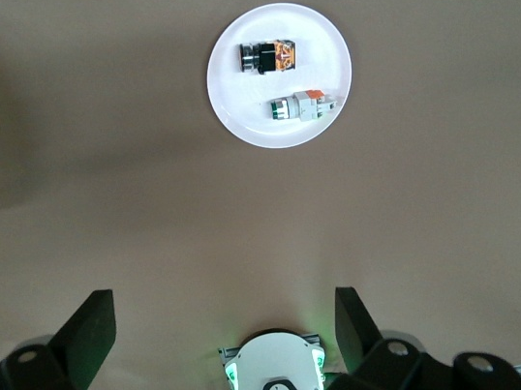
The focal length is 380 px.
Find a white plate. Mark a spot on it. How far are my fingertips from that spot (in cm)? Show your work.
Where the fingertips would meet: at (224, 295), depth ≈ 16.4 cm
White plate: at (241, 95), depth ≈ 49.3 cm
Forward = object depth - fingertip depth = 49.3 - 16.4 = 32.9 cm
Right of the fingertips ≈ 0.1 cm
Down from the fingertips ≈ -14.4 cm
Total distance = √(forward² + right² + down²) = √(32.9² + 0.1² + (-14.4)²) = 35.9 cm
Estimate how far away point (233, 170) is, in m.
0.541
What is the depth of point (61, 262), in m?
0.584
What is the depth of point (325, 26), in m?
0.461
